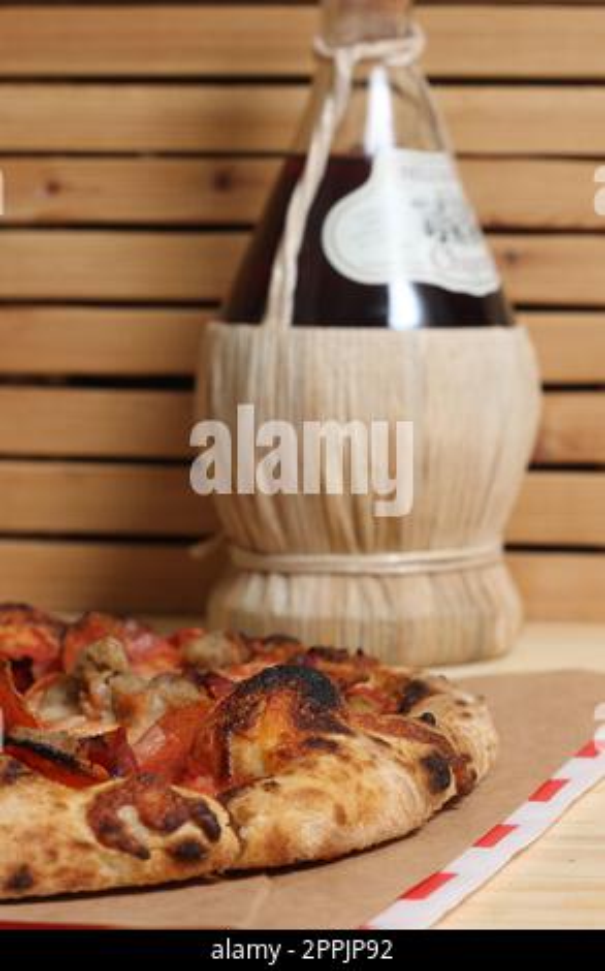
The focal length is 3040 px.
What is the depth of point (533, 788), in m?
1.051
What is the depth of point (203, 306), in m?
1.383
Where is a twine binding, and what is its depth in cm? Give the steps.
Location: (368, 560)
Edge pixels: (234, 565), (500, 558)
Size in pixels = sqrt((500 - 234)^2 + (565 - 558)^2) = 266 px
Actual size: about 10.9 cm
Depth = focal length * actual size / size in pixels = 3040 * 10.9 / 266 = 124.6 cm
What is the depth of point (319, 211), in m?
1.238
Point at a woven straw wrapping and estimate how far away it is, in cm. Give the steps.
Location: (449, 484)
Edge pixels: (366, 331), (399, 662)
Size in pixels = sqrt((399 - 366)^2 + (662 - 331)^2) = 333 px
Actual size: about 13.5 cm
Depth = focal length * actual size / size in pixels = 3040 * 13.5 / 333 = 123.2 cm
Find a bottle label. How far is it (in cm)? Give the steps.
Location: (409, 228)
Edge pixels: (337, 203), (494, 263)
Size in pixels = sqrt((494 - 337)^2 + (263 - 203)^2) = 168 px
Actual size: about 6.8 cm
Depth = focal length * actual size / size in pixels = 3040 * 6.8 / 168 = 123.0 cm
